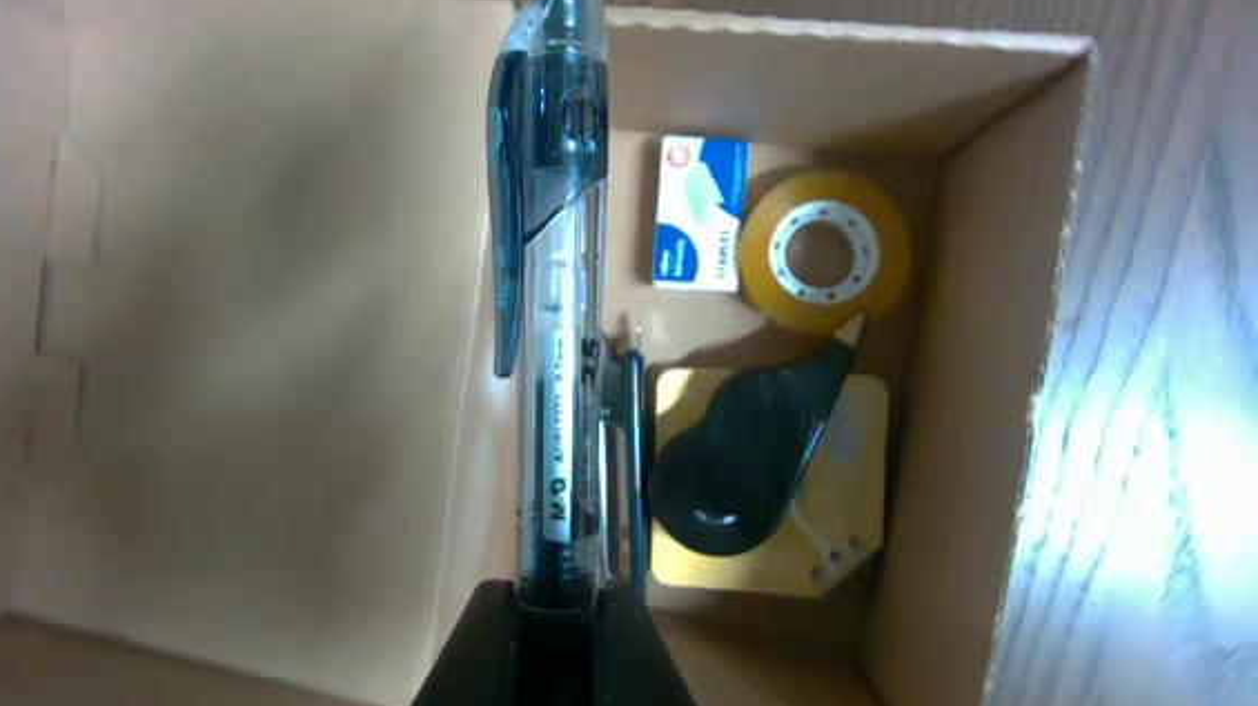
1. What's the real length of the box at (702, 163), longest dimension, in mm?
approx. 53 mm
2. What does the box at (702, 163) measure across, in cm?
approx. 2.9 cm
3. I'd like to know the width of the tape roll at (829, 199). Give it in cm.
approx. 5.6 cm
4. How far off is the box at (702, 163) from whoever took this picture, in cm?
approx. 25.3 cm
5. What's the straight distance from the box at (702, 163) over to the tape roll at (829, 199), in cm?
approx. 4.5 cm
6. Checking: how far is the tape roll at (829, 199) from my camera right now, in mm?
approx. 246 mm
